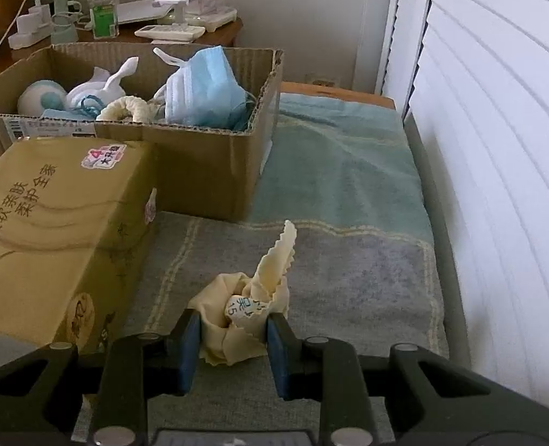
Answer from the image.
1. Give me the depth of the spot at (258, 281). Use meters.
0.146
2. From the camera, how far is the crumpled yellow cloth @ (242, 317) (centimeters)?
13.6
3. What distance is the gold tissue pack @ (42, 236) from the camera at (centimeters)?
14.9
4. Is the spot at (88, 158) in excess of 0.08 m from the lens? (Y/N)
Y
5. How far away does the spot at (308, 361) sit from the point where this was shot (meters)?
0.094
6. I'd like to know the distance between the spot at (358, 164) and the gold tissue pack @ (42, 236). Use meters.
0.227
